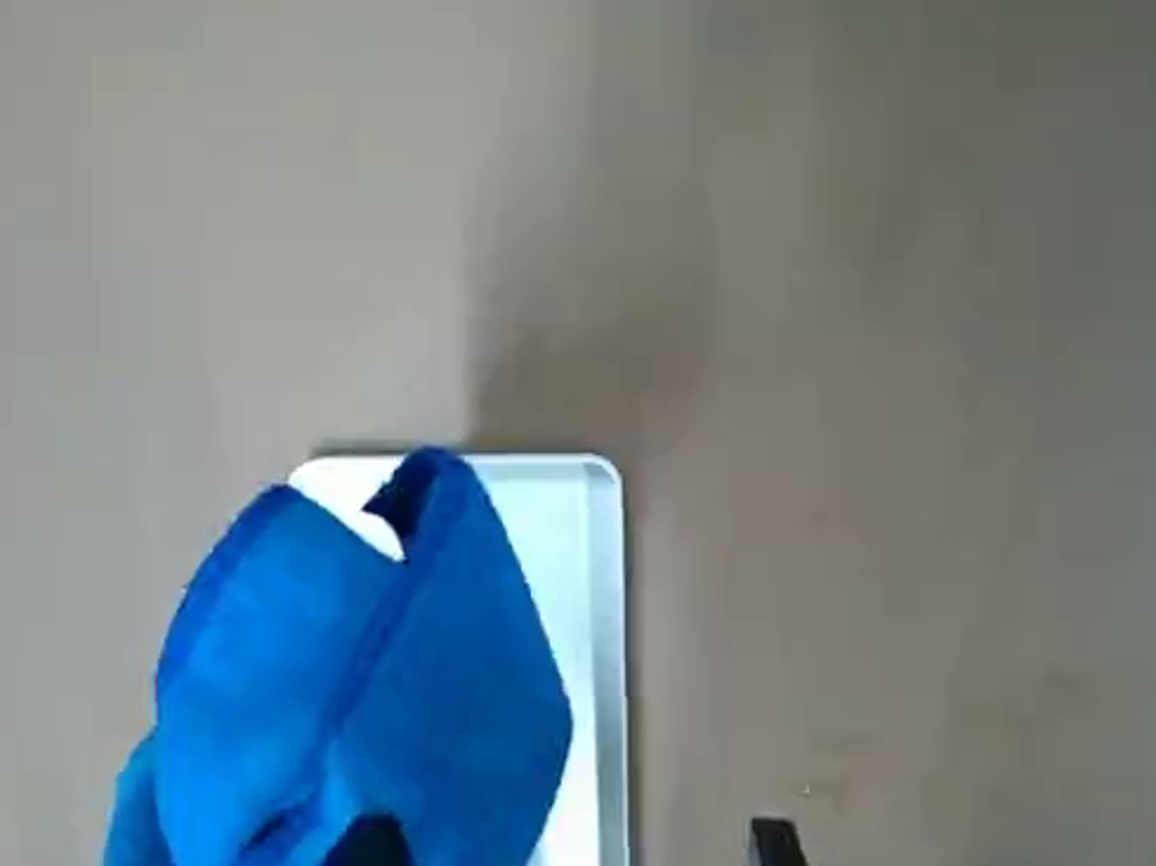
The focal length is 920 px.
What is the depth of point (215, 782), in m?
0.15
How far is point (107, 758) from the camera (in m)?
0.34
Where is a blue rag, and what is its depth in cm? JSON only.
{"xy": [340, 680], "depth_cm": 15.1}
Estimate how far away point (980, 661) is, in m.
0.30
